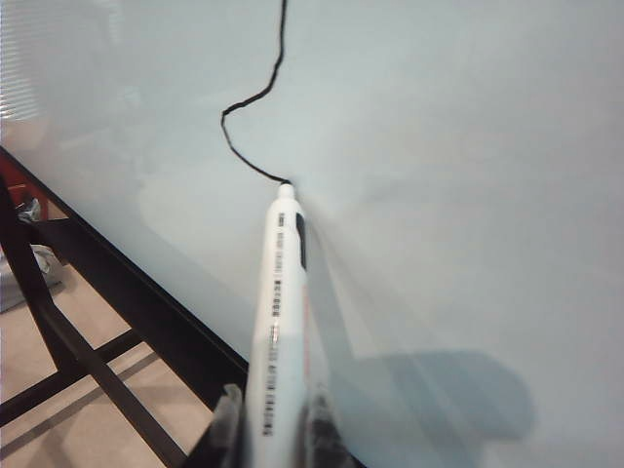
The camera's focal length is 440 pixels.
(1) Give the depth of the pen at column 278, row 323 relative to the camera. (Unit: mm) No need to be exact. Number only.
Solution: 119
(2) For this image, determine the depth of pixel column 333, row 192. (Unit: mm) No need to be exact. Number only.
Solution: 172
(3) From where this photo was taken, how far away is pixel column 455, row 73? (Unit: mm) No need to be exact. Number only.
Solution: 119
(4) What is the Euclidean distance between pixel column 107, row 428 and the pen at column 278, row 323? (Unit: mm) No need to be exact. Number only.
Solution: 1079
(5) Determine the distance from pixel column 519, row 330 to pixel column 528, row 393. (Unit: mm) No need to be exact. Number only.
Solution: 23
(6) Give the depth of pixel column 362, row 217 relative to the camera. (Unit: mm) No need to be exact. Number only.
Solution: 167
(7) What's the depth to pixel column 519, row 330? (Unit: mm) No need to be exact. Number only.
Solution: 136
